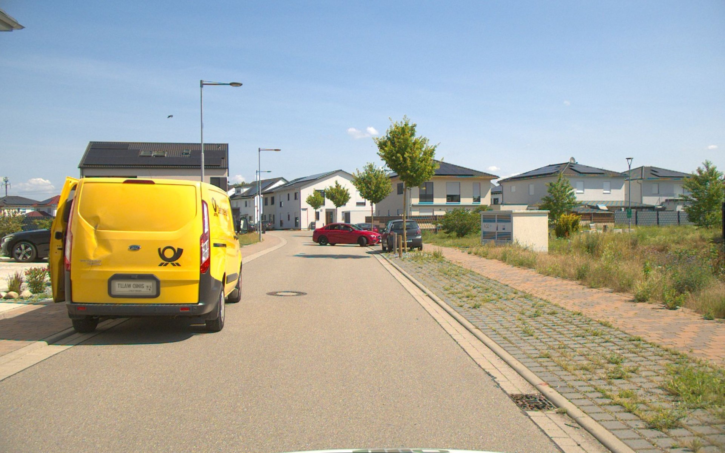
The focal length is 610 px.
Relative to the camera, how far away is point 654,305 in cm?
1002

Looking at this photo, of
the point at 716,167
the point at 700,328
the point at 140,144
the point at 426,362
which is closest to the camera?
the point at 426,362

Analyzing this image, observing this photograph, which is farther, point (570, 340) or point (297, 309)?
point (297, 309)

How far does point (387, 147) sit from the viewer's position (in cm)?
2476

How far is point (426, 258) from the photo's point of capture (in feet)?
73.8

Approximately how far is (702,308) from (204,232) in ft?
24.8

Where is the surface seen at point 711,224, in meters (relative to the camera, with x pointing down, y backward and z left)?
(0.07, -40.26, -22.63)

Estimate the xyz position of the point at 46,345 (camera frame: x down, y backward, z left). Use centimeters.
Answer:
(142, -739, 391)

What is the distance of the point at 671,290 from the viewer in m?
10.4

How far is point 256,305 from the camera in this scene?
10.9 m

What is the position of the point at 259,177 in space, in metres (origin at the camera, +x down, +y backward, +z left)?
(-3.10, -43.95, 7.84)

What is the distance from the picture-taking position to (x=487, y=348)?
751cm

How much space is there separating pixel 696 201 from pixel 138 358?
137 ft

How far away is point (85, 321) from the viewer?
765 centimetres

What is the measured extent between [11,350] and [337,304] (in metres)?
5.48

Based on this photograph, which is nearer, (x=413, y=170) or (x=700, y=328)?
(x=700, y=328)

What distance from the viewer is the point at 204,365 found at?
666cm

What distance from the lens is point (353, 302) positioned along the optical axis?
37.9ft

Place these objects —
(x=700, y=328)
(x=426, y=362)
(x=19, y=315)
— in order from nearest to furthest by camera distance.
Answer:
1. (x=426, y=362)
2. (x=700, y=328)
3. (x=19, y=315)

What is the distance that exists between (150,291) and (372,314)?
12.6ft

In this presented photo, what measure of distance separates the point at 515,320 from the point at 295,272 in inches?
376

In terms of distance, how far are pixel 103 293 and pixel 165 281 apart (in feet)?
2.43
